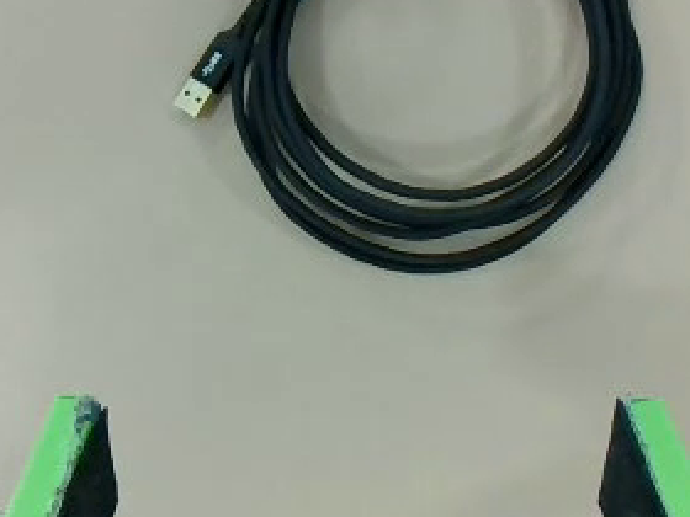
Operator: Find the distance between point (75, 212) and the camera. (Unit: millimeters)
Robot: 340
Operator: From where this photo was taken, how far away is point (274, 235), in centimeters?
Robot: 33.6
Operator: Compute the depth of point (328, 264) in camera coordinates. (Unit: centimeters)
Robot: 33.6
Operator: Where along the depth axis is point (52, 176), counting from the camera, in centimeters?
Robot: 34.0
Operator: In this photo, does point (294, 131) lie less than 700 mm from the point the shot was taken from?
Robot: yep
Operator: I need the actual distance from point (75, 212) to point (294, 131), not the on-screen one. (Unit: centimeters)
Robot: 9.6
